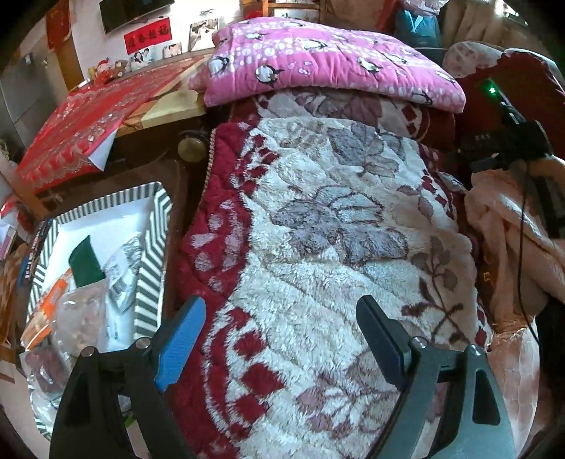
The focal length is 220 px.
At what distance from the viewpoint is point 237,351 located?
16.5 cm

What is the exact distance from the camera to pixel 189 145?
46.7 cm

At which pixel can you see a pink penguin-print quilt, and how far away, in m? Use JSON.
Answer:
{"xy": [317, 60], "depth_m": 0.277}

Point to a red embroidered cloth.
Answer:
(88,131)

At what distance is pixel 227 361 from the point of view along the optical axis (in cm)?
16.1

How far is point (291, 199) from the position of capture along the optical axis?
249mm

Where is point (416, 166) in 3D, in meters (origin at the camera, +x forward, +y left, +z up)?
(0.328, -0.250, 0.131)

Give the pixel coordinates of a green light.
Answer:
(492, 90)

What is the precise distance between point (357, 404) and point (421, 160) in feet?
1.336

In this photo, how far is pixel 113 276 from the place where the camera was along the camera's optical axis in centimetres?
15.9

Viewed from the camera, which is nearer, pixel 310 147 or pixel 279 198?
pixel 279 198

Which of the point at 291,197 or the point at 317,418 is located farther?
the point at 291,197

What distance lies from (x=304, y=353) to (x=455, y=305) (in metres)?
0.179

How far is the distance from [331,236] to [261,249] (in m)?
0.067

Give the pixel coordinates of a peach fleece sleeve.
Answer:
(512, 240)

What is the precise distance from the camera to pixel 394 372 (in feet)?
0.200

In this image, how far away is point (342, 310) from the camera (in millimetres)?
179

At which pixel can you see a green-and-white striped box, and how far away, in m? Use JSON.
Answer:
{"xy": [150, 268], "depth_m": 0.164}

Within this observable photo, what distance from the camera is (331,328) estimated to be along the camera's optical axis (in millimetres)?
171

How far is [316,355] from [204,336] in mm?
101

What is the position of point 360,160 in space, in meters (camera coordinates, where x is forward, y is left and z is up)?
(0.300, -0.120, 0.116)

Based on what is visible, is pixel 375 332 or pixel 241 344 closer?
pixel 375 332
